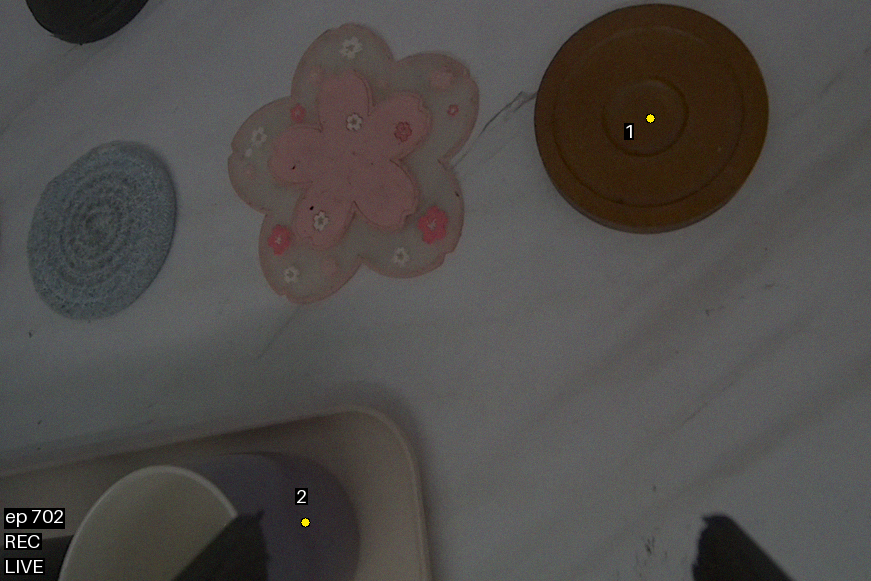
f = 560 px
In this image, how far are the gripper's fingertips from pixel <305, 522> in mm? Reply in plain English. It's 161 mm.
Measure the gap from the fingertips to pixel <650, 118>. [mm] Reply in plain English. I estimate 226 mm.
